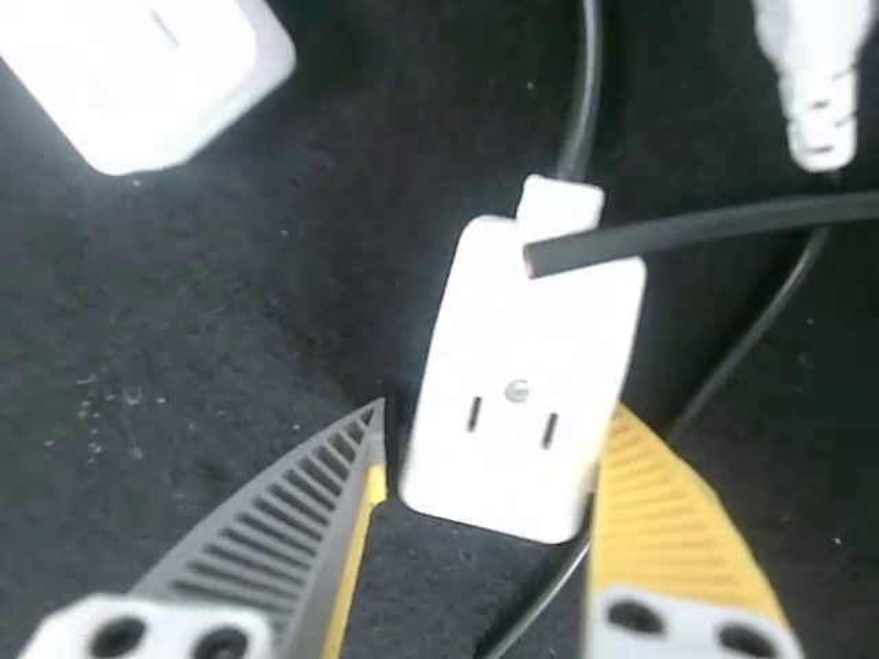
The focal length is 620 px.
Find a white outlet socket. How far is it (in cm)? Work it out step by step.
Pixel: (529, 398)
Edge pixels: (485, 528), (571, 184)
Size in pixels = sqrt((571 - 485)^2 + (528 - 184)^2) = 355 px
True size: about 5.9 cm
Distance from the camera = focal length * true size / size in pixels = 620 * 5.9 / 355 = 10.3 cm
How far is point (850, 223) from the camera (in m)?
0.10
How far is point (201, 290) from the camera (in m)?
0.11
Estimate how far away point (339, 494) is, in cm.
10.1
